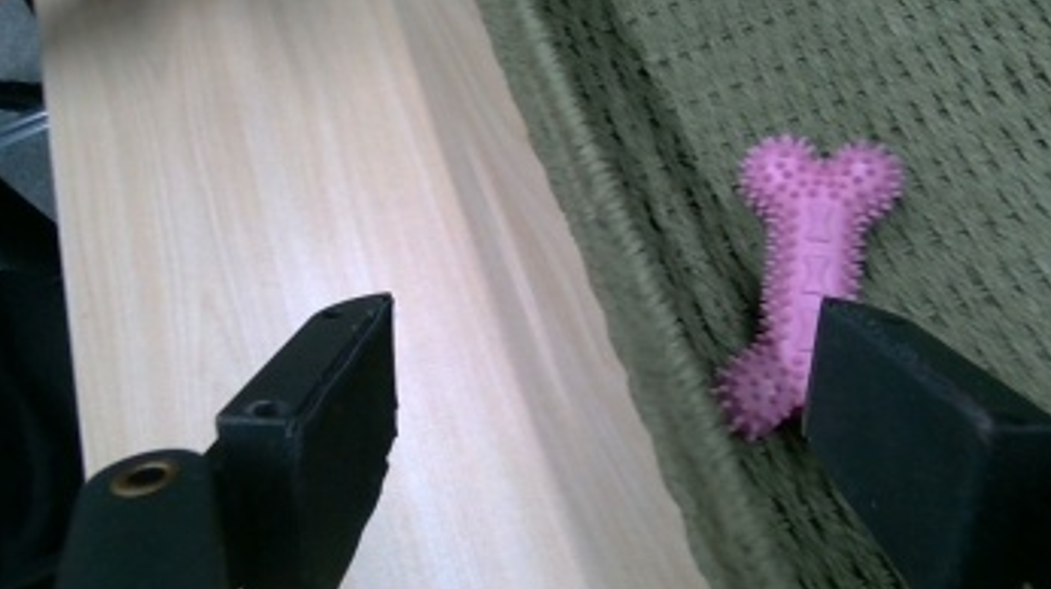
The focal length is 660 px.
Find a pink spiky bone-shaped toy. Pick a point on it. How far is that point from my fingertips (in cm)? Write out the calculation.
Where the fingertips would meet: at (588, 326), depth ≈ 11.2 cm
Pink spiky bone-shaped toy: at (809, 271), depth ≈ 23.1 cm
Forward = object depth - fingertip depth = 23.1 - 11.2 = 11.9 cm
Right of the fingertips ≈ 8.7 cm
Down from the fingertips ≈ -1.2 cm
Total distance = sqrt(forward^2 + right^2 + down^2) = sqrt(11.9^2 + 8.7^2 + (-1.2)^2) = 14.8 cm
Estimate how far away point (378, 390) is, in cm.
9.2
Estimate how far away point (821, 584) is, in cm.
22.7
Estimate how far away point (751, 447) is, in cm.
24.3
